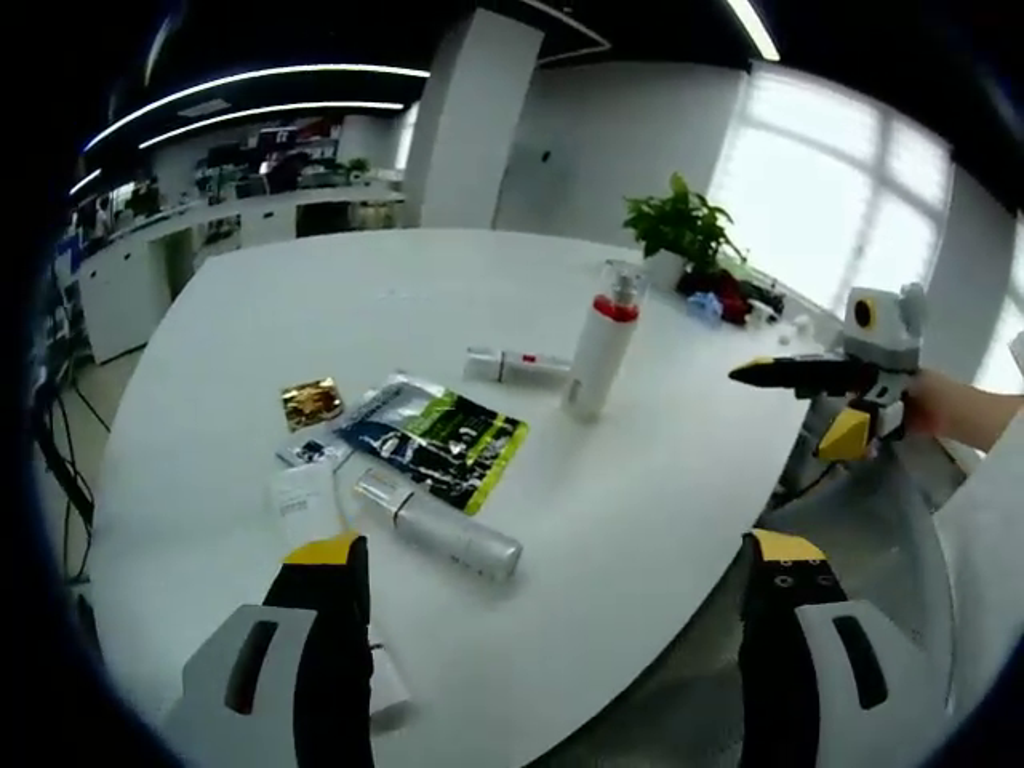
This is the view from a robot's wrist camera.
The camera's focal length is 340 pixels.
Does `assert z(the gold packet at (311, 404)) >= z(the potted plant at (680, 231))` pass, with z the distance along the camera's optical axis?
no
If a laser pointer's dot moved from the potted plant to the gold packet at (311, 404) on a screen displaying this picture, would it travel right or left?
left
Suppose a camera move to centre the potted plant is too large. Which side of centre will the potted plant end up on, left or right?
left
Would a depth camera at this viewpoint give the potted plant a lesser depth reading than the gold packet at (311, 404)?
no
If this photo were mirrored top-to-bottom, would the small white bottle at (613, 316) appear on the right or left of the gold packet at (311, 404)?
right
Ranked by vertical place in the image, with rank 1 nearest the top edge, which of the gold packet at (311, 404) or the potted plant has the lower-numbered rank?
the potted plant
